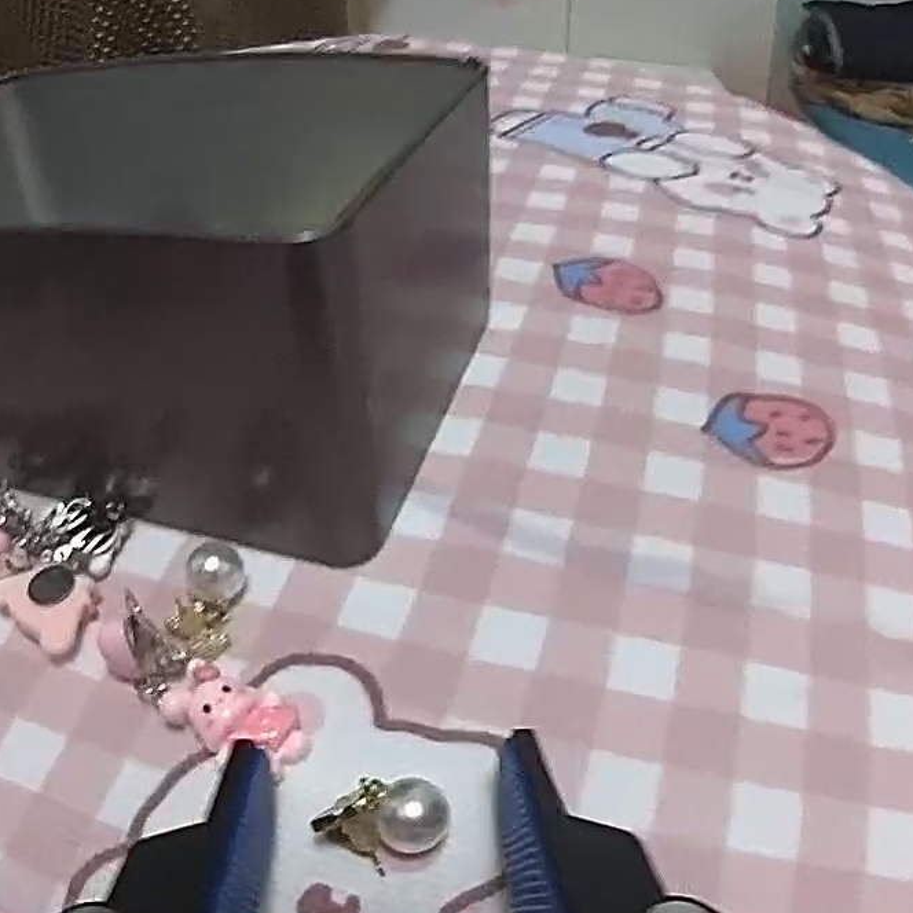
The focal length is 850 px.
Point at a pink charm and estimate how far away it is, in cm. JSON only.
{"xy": [227, 714], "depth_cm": 13.4}
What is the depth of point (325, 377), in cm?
12.8
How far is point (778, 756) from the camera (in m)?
0.128
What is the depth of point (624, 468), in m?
0.173
